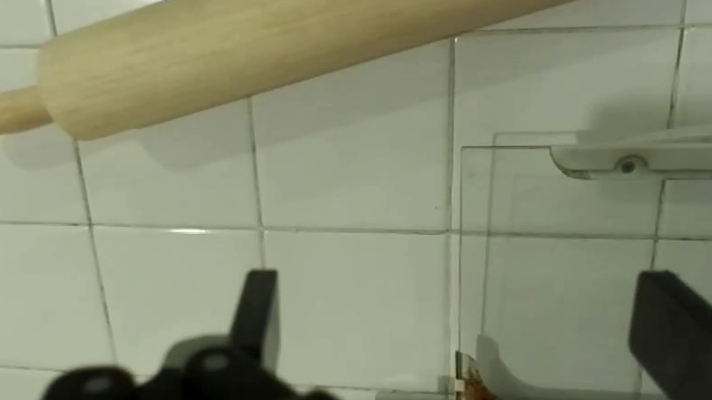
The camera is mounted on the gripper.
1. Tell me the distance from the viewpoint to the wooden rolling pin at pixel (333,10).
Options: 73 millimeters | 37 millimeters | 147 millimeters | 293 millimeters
293 millimeters
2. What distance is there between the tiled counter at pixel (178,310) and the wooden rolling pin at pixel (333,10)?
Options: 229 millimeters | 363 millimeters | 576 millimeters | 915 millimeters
229 millimeters
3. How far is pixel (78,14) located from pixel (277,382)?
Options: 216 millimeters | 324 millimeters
324 millimeters
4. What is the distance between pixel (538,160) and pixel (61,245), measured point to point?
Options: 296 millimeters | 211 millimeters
296 millimeters
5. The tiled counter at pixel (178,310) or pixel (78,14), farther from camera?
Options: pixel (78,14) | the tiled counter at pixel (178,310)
the tiled counter at pixel (178,310)
